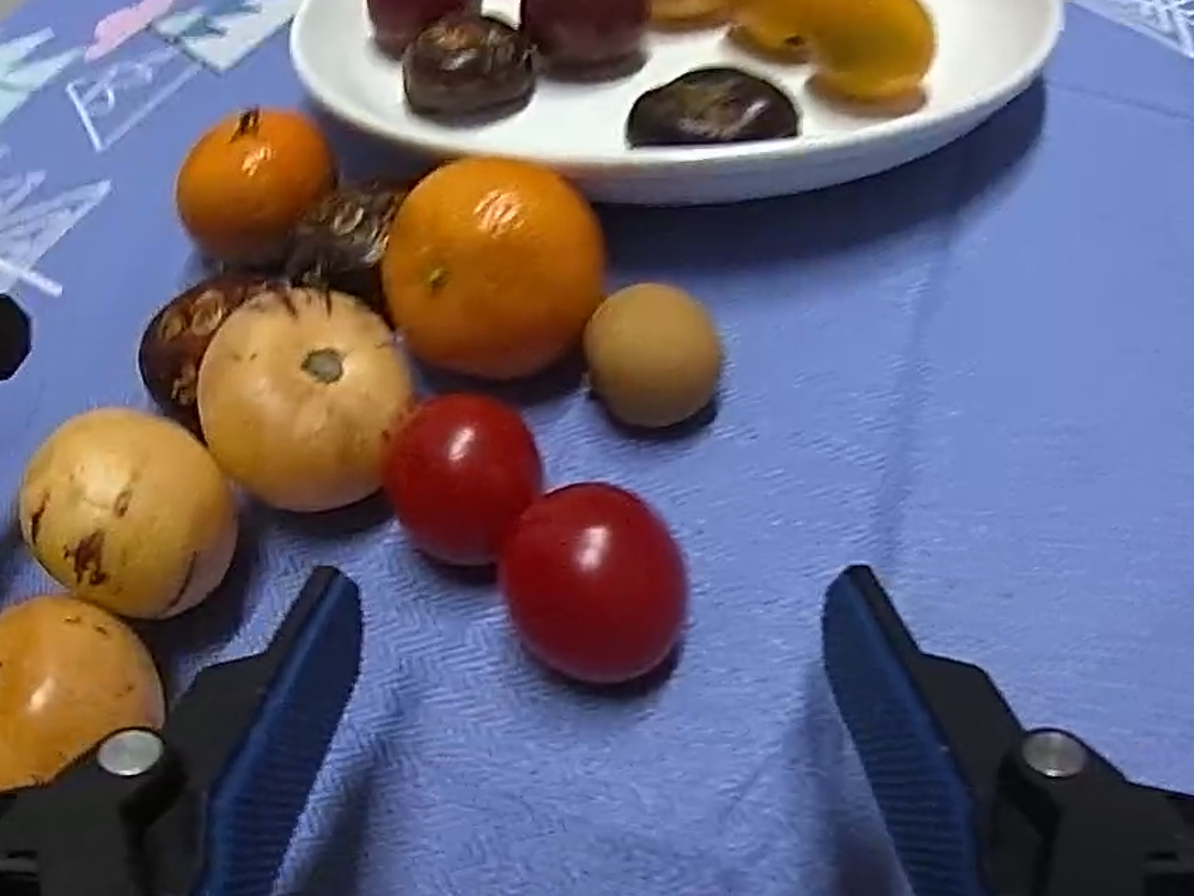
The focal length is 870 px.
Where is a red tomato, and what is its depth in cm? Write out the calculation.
Position in the image: (589, 560)
Opposite edges: (566, 487), (624, 681)
Size in the image = sqrt((624 - 566)^2 + (681 - 487)^2) = 202 px
Real size ≈ 3.2 cm
Depth = focal length * real size / size in the image = 870 * 3.2 / 202 = 13.8 cm
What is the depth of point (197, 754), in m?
0.076
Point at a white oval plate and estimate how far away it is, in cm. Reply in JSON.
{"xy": [996, 7], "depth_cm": 25.0}
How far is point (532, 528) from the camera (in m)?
0.134
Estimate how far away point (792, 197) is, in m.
0.223
